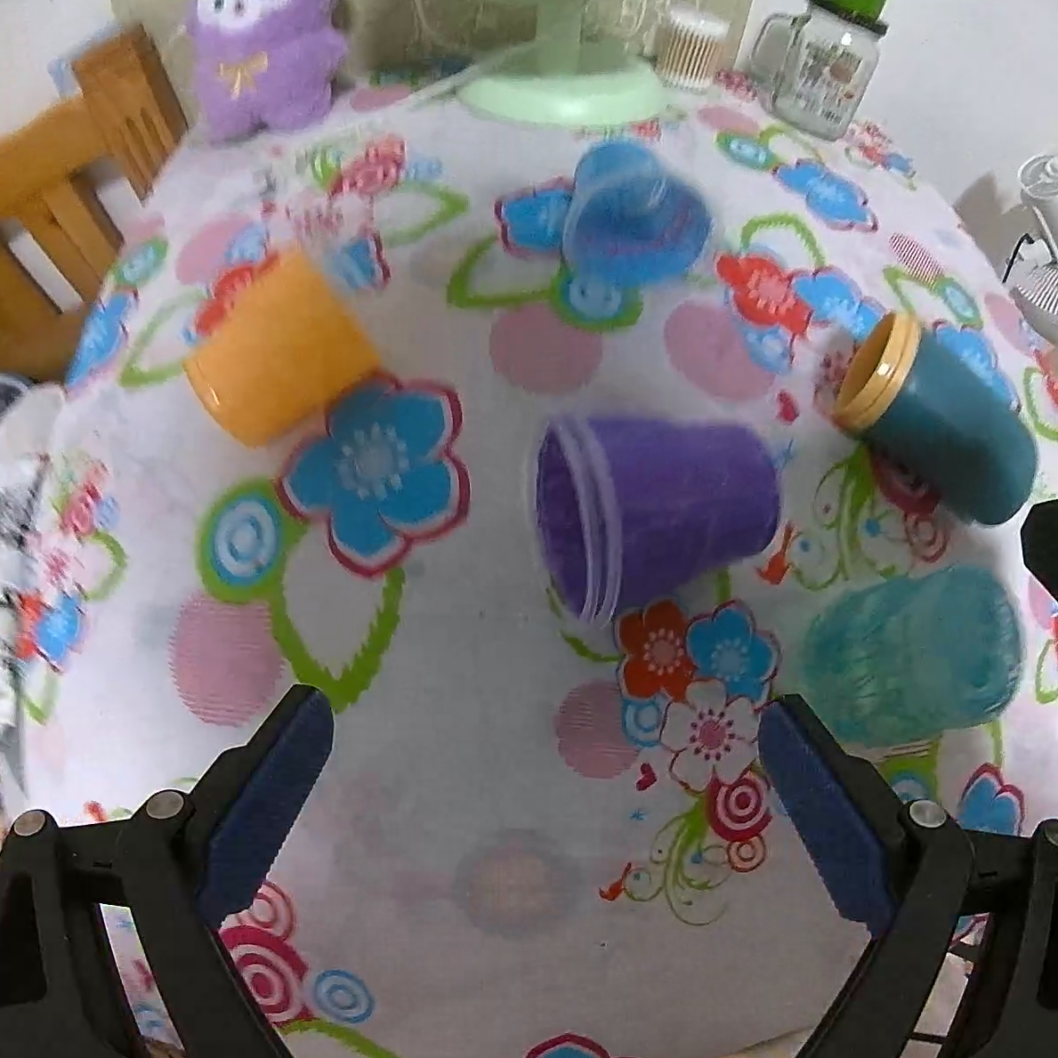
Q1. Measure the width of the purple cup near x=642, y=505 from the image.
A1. Roughly 5.8 centimetres.

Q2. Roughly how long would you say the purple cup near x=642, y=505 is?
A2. Probably 9.2 centimetres.

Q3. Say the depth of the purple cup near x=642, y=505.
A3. The purple cup near x=642, y=505 sits about 15.4 centimetres away.

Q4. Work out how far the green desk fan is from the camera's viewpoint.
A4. Maybe 31.1 centimetres.

